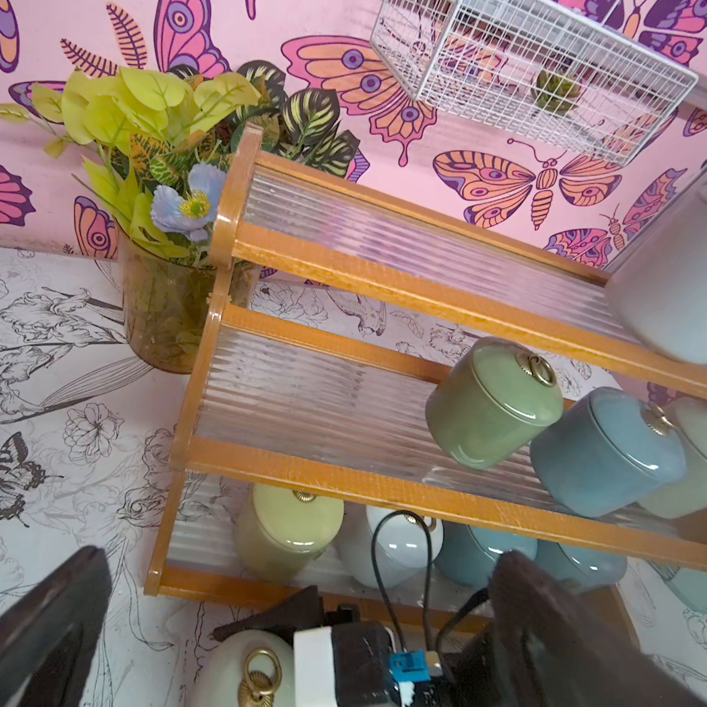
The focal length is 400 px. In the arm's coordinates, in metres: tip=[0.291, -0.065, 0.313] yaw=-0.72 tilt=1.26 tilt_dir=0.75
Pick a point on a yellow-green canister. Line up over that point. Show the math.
Yellow-green canister: pixel (288, 524)
Going straight down, the gripper lands at: (201, 686)
Error right in the picture ≈ 0.049 m
Error up in the picture ≈ 0.092 m
Picture right, in the arm's axes = (cos(yaw), sin(yaw)) = (cos(-0.72), sin(-0.72)) = (0.752, -0.659)
Picture up, in the arm's axes = (-sin(yaw), cos(yaw)) = (0.659, 0.752)
Move = error right × picture right + error up × picture up = 0.049 × (0.752, -0.659) + 0.092 × (0.659, 0.752) = (0.097, 0.037) m
Goal = tip + move = (0.291, -0.065) + (0.097, 0.037) = (0.388, -0.028) m
Length of the move = √(0.097² + 0.037²) = 0.104 m
Lined up before moving (within 0.02 m)? 0.104 ≥ 0.02, so no
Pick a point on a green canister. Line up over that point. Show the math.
Green canister: pixel (496, 401)
Going straight down, the gripper lands at: (201, 686)
Error right in the picture ≈ 0.165 m
Error up in the picture ≈ 0.137 m
Picture right, in the arm's axes = (cos(yaw), sin(yaw)) = (cos(-0.72), sin(-0.72)) = (0.752, -0.659)
Picture up, in the arm's axes = (-sin(yaw), cos(yaw)) = (0.659, 0.752)
Move = error right × picture right + error up × picture up = 0.165 × (0.752, -0.659) + 0.137 × (0.659, 0.752) = (0.214, -0.006) m
Goal = tip + move = (0.291, -0.065) + (0.214, -0.006) = (0.505, -0.071) m
Length of the move = √(0.214² + (-0.006)²) = 0.214 m
Lined up before moving (within 0.02 m)? 0.214 ≥ 0.02, so no
